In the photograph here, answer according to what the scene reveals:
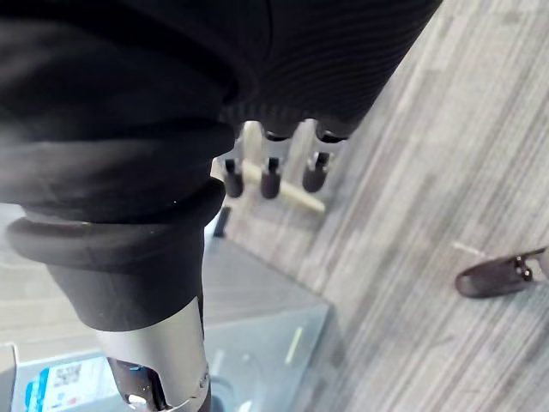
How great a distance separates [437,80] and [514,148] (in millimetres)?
238

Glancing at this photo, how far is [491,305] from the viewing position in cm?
54.1

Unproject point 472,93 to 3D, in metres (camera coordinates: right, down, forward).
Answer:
(0.469, -0.278, 0.587)

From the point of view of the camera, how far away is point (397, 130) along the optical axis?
685 mm

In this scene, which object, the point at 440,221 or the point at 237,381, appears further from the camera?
the point at 440,221

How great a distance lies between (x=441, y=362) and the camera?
1.931 feet

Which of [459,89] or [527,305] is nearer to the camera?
[527,305]

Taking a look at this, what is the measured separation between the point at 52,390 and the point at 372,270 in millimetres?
671

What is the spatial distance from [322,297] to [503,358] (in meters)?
0.414

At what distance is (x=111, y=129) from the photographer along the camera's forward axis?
46 mm

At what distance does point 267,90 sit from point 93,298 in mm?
68

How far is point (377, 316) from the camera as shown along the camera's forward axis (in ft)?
2.252

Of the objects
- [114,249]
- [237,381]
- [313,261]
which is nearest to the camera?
[114,249]

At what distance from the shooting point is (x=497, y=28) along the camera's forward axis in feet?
1.847

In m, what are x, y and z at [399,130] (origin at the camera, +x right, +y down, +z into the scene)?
(0.348, -0.226, 0.681)

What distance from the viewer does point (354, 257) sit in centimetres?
73.8

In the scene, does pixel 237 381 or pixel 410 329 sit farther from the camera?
pixel 410 329

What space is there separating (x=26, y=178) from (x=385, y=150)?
769 mm

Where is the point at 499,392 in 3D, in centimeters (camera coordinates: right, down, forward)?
(47.8, 36.2, 51.8)

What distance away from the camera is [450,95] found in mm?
612

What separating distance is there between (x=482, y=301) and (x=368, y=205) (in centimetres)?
32.6

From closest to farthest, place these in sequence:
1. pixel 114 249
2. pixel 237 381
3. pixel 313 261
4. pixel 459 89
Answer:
pixel 114 249 → pixel 237 381 → pixel 459 89 → pixel 313 261

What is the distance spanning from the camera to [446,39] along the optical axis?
0.625 m
